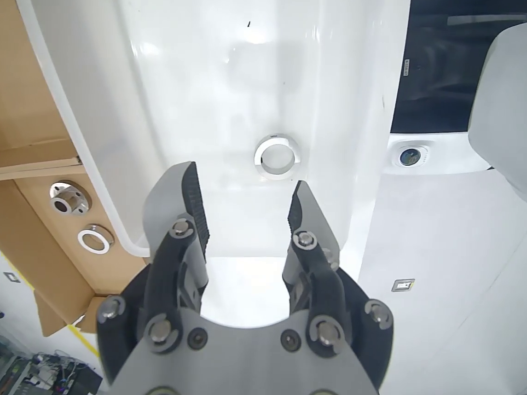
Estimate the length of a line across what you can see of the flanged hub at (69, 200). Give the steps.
Actual span ≈ 4.1 cm
Edge pixels: (68, 214), (71, 184)
Span in the image = √((71 − 68)² + (214 − 184)²) = 30 px
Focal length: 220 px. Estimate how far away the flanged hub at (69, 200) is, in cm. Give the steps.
Depth = focal length × actual span / span in the image = 220 × 4.1 / 30 = 30.1 cm
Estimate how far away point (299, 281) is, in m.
0.08
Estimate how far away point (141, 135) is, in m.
0.25
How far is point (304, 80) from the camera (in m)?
0.21
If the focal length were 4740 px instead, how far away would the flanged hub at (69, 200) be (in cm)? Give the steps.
Depth = focal length × actual span / span in the image = 4740 × 4.1 / 30 = 647.8 cm
